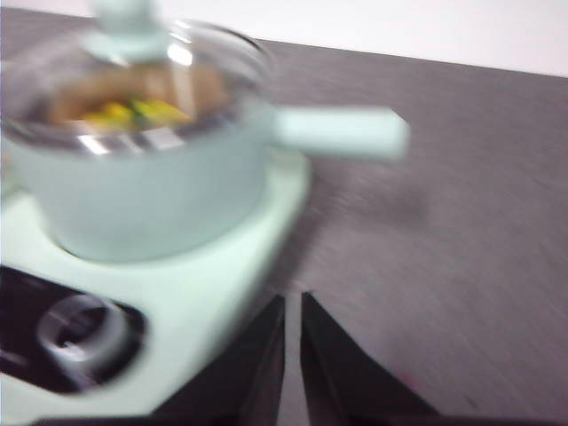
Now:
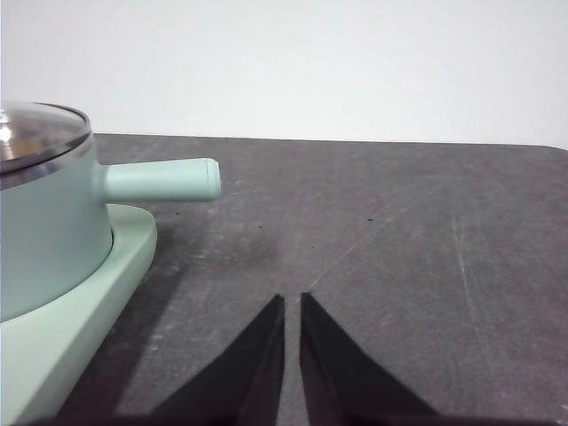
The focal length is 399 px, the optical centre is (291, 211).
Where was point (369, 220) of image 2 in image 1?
[539, 184]
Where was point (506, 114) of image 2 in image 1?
out of view
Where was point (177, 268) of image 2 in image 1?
[318, 210]
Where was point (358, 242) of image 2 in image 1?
[524, 212]
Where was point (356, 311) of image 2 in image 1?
[515, 299]
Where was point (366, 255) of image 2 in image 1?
[533, 229]
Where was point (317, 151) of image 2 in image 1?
[476, 82]
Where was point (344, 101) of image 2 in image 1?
[524, 21]
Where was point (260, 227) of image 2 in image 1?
[405, 175]
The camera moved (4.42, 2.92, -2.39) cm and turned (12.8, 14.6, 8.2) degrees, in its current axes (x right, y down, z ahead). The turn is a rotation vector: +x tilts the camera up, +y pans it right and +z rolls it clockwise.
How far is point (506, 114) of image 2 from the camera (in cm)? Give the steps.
Same point in image 1: out of view, so can't triangulate
Depth by eye ≈ 67.4 cm
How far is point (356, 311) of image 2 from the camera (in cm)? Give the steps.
Same point in image 1: (515, 299)
Lens distortion: small
Corrected for the turn = (515, 299) rotated by (-12.8, -14.6, -8.2) degrees = (421, 358)
Shift in x = 421 - 356 = 65 px
Pixels from centre = 421 - 291 = 130 px
Depth = (focal length × move right - pixels from centre × move ahead) / shift = (399 × 4.42 - 130 × (-2.39)) / 65 = (1763.58 - (-310.7)) / 65 = 2074.28 / 65 = 31.9 cm
